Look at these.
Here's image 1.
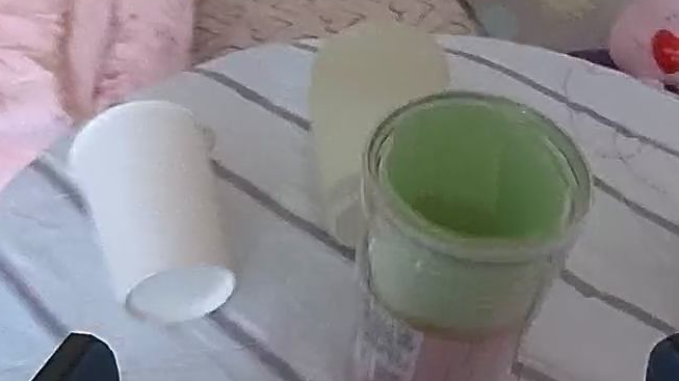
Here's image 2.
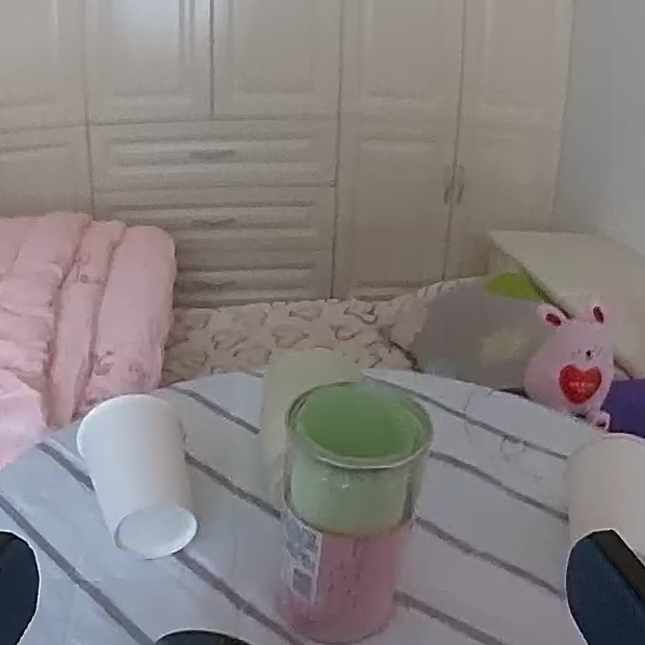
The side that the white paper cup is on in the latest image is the left.
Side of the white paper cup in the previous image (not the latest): left.
